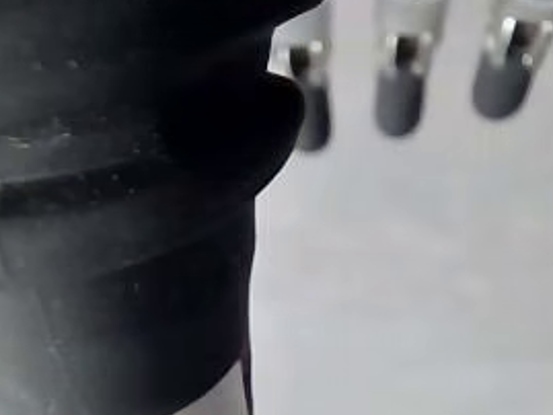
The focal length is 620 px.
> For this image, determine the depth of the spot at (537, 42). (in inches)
6.9 in.
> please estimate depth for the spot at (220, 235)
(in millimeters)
71 mm.
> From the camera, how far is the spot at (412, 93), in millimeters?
225 mm.
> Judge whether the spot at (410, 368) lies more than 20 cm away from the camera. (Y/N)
Y.
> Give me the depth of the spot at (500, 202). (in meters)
0.467 m.
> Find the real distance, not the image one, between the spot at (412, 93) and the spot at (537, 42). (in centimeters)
5.7 cm.
